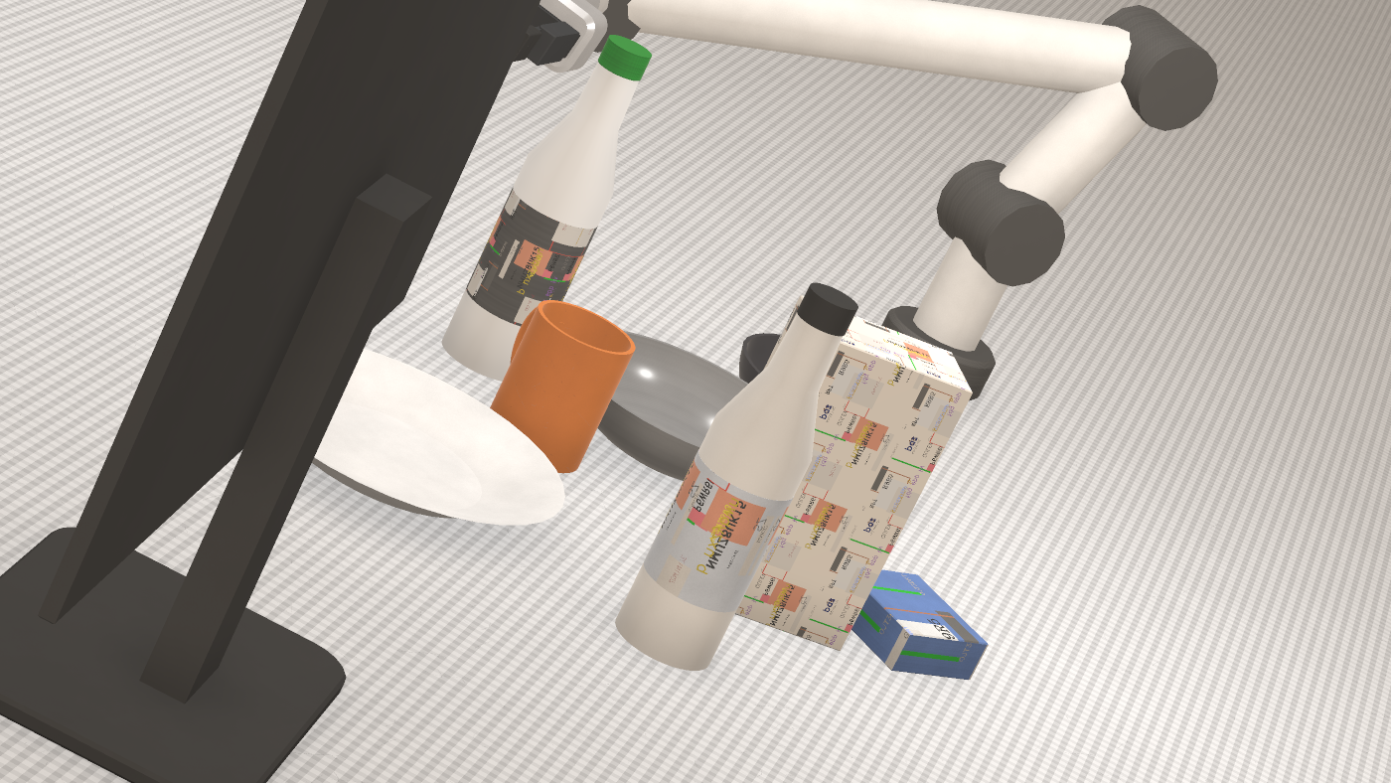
- Find the depth of the bottle at (x=735, y=495).
[A] 4.58 m
[B] 2.22 m
- B
- The spot at (x=905, y=582) to the plate at (x=434, y=449), how far?
[A] 0.16 m
[B] 0.08 m
[C] 0.31 m
[D] 0.04 m
- C
- does the mug at (x=562, y=379) exceed 1 m in distance from the camera
[A] Yes
[B] No
- A
- Distance, the mug at (x=562, y=379) to the bottle at (x=735, y=495)?
[A] 0.14 m
[B] 0.24 m
- B
- I'm wondering how far the spot at (x=347, y=642) is from the spot at (x=450, y=79).
[A] 0.16 m
[B] 0.08 m
[C] 0.67 m
[D] 0.32 m
- D
- If I'm looking through this camera, how far away is the plate at (x=434, y=449)?
[A] 1.62 m
[B] 2.38 m
[C] 3.51 m
- B
- Which is more close to camera, the spot at (x=450, y=79) or the spot at (x=576, y=444)?
[A] the spot at (x=576, y=444)
[B] the spot at (x=450, y=79)
- B
